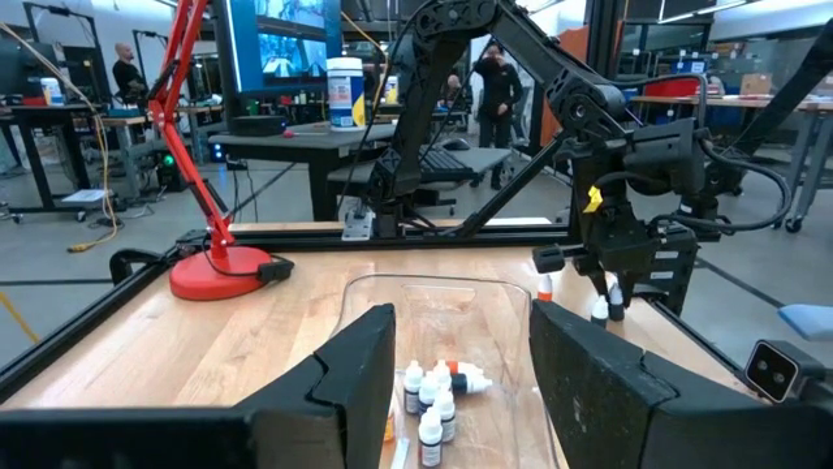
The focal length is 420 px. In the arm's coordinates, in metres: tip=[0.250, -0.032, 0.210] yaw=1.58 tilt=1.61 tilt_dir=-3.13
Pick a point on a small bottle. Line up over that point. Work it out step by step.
Small bottle: at (430, 386)
Where the gripper would land: below the image
Error right in the image ≈ -0.002 m
Error up in the image ≈ 0.223 m
Image right, in the arm's axes = (cos(yaw), sin(yaw)) = (cos(1.58), sin(1.58)) = (-0.009, 1.000)
Image up, in the arm's axes = (-sin(yaw), cos(yaw)) = (-1.000, -0.009)
Move = error right · image right + error up · image up = -0.002 · (-0.009, 1.000) + 0.223 · (-1.000, -0.009) = (-0.223, -0.004) m
Target = tip + move = (0.250, -0.032) + (-0.223, -0.004) = (0.027, -0.036) m
Length of the move = √((-0.223)² + (-0.004)²) = 0.223 m
Lined up before moving (within 0.02 m)? 0.223 ≥ 0.02, so no
